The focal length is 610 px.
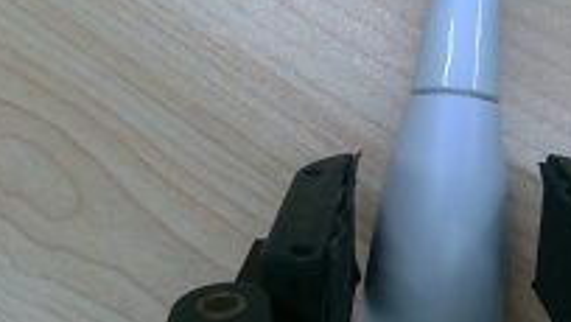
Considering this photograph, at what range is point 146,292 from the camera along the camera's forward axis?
0.425ft

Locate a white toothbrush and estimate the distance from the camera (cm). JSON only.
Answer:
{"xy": [449, 194], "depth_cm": 8.4}

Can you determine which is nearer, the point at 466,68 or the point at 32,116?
the point at 466,68

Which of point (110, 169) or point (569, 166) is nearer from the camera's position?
point (569, 166)

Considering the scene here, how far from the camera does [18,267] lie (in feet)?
0.449

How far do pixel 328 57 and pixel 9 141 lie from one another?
70 millimetres

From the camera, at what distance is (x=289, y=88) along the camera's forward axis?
0.125m

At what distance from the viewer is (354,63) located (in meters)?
0.121

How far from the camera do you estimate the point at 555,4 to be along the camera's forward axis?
11.2cm

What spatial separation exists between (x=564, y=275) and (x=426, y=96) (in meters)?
0.032

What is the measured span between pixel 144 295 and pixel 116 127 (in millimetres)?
35

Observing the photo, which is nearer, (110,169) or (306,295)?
(306,295)

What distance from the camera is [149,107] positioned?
0.433 ft

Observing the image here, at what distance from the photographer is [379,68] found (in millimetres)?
120

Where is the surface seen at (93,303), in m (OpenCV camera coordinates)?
(-0.038, 0.029, 0.132)

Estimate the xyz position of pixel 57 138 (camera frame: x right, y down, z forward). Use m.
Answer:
(-0.046, -0.005, 0.137)

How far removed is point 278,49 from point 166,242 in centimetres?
4.5

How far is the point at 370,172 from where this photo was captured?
119 millimetres
